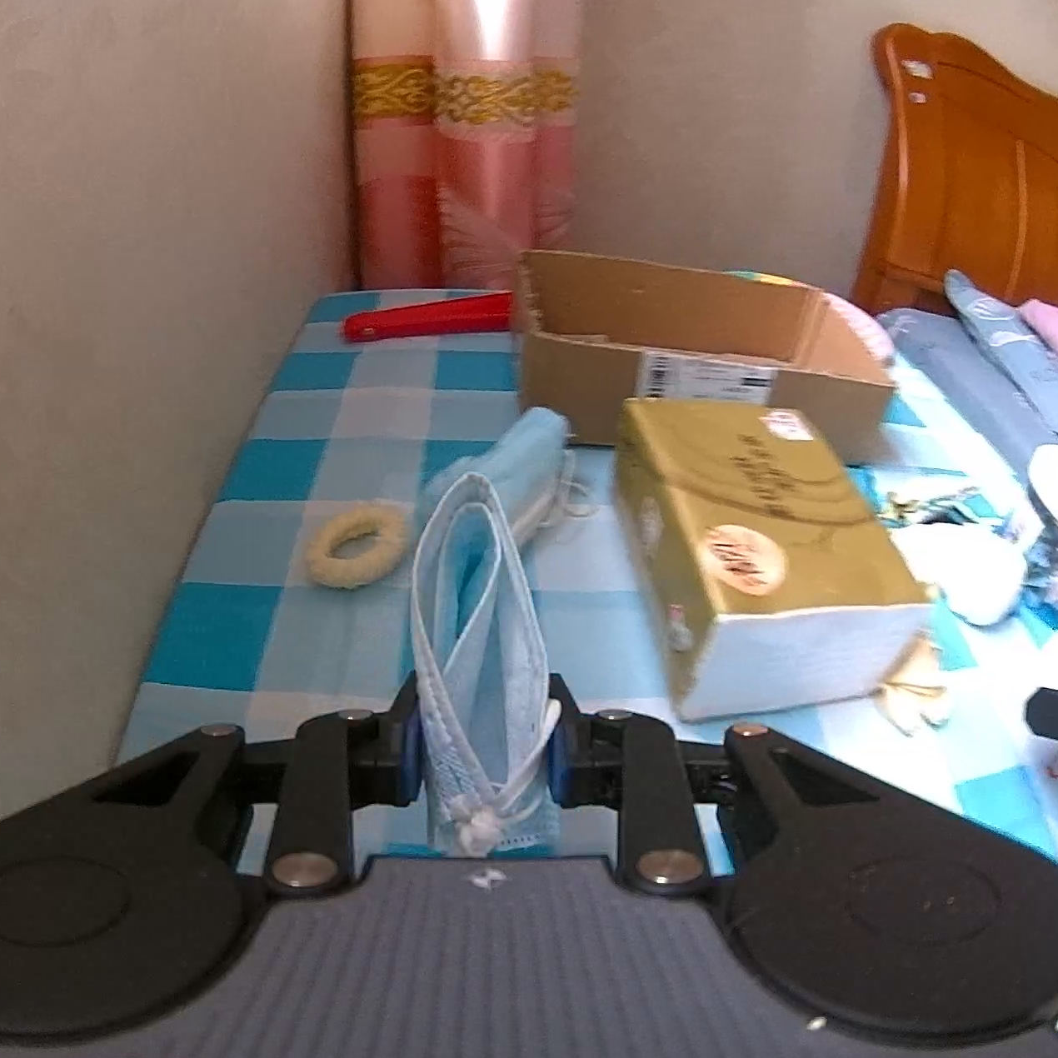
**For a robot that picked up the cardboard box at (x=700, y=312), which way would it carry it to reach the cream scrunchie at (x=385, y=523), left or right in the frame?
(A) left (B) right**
A

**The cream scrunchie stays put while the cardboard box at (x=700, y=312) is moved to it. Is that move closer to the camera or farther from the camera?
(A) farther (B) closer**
B

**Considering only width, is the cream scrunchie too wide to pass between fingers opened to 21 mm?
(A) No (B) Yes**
B

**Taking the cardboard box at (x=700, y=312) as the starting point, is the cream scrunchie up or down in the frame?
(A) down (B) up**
A

